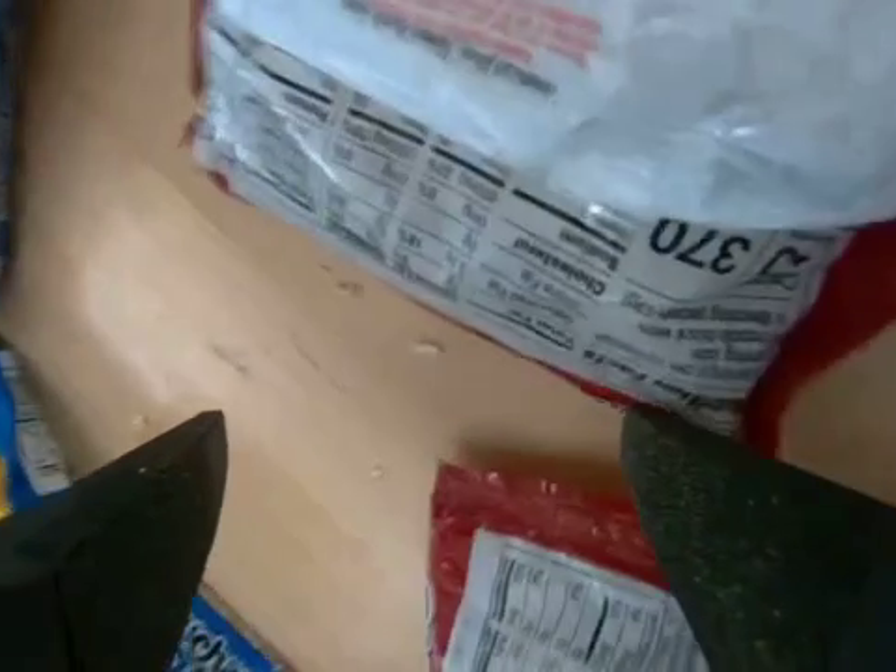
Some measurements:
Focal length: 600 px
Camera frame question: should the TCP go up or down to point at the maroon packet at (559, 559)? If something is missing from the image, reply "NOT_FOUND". Down.
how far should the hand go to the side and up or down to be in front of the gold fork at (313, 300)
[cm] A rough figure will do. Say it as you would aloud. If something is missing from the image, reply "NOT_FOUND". NOT_FOUND
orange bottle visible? No.
